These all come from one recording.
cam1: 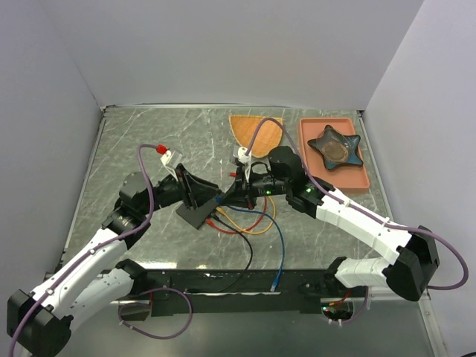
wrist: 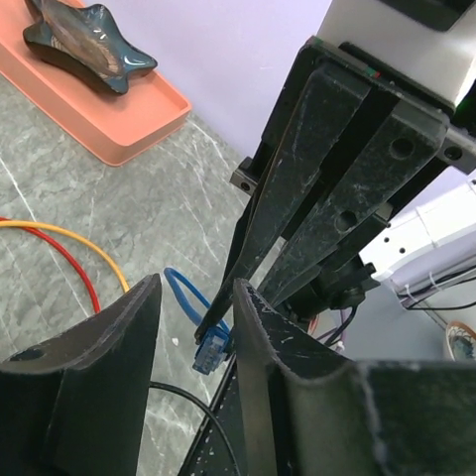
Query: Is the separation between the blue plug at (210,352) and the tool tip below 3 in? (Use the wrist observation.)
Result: Yes.
